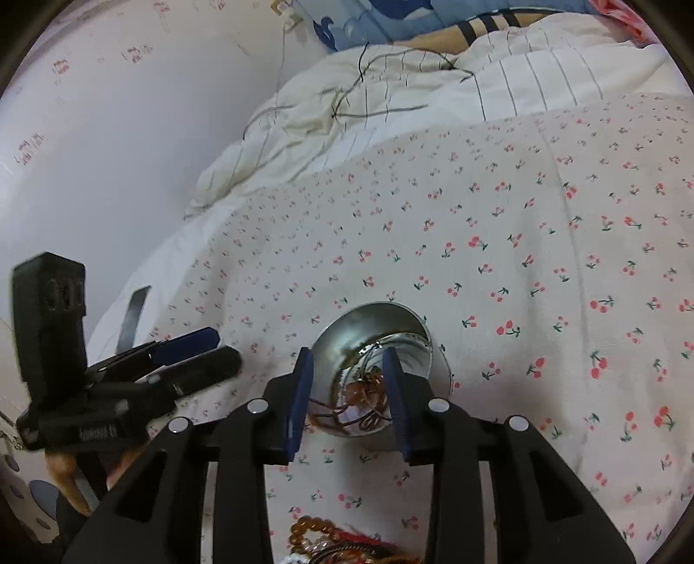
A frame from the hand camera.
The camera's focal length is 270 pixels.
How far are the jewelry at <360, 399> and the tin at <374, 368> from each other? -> about 0.026 m
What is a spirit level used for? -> It is used to check whether a surface is perfectly horizontal or vertical.
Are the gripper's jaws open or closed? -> The gripper's jaws are open, with a gap between them.
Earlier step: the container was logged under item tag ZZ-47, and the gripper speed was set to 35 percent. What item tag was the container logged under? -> ZZ-47
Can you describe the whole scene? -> A black gripper reaches over a bed covered with a white sheet printed with small red cherries. A shiny metal container with brown, stringy items in it is near the gripper's jaws, and a pile of beaded jewelry sits at the bottom edge. Bunched-up white bedding with dark stripes and a blue printed item lie at the back.
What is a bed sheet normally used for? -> It is normally used to cover a mattress so a person can sleep on a clean, comfortable surface.
